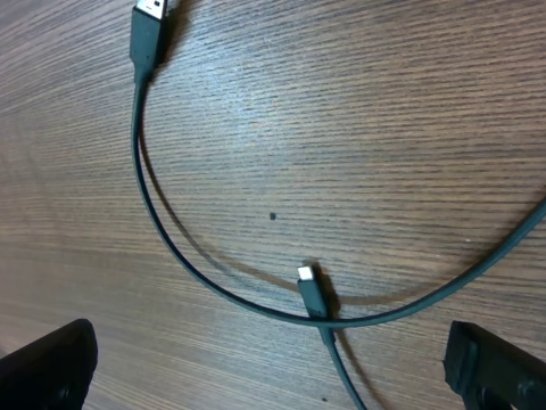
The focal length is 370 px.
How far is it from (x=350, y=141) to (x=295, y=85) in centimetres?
3.3

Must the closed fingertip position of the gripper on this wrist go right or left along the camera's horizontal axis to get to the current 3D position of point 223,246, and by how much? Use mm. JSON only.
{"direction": "left", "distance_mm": 28}

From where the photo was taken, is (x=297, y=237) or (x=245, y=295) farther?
(x=245, y=295)

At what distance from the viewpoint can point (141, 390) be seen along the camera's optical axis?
294mm

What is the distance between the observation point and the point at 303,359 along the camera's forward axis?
0.20 meters

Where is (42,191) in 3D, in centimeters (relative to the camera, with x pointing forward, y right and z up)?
(27.0, -16.9, 1.0)

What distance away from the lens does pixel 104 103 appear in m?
0.21

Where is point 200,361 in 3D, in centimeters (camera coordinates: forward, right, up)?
(24.4, -4.8, -10.4)

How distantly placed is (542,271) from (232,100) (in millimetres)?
141

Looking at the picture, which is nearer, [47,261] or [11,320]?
[47,261]

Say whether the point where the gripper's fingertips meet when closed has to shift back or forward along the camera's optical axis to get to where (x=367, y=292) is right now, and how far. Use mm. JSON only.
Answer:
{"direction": "forward", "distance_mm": 72}

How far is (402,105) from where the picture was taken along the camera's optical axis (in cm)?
13.5

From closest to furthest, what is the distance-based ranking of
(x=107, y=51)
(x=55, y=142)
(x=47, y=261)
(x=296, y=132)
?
(x=296, y=132)
(x=107, y=51)
(x=55, y=142)
(x=47, y=261)

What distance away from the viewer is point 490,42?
11.6 centimetres

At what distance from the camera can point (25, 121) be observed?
9.91 inches

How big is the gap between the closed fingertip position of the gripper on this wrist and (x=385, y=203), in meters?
0.08

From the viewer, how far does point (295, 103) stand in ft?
0.51

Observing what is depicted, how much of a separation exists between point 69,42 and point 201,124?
0.323 feet

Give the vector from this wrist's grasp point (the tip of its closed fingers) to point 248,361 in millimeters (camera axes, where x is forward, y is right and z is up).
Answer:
(126, -16, -59)

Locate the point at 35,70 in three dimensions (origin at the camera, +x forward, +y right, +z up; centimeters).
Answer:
(22.9, -14.8, 8.4)

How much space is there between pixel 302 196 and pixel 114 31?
5.09 inches

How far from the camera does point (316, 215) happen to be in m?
0.17

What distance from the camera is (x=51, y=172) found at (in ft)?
0.84

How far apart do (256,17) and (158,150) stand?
0.289 ft

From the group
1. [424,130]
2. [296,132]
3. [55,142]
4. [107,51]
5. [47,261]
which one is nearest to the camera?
[424,130]

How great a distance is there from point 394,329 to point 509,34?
0.406ft

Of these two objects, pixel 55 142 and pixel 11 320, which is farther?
pixel 11 320
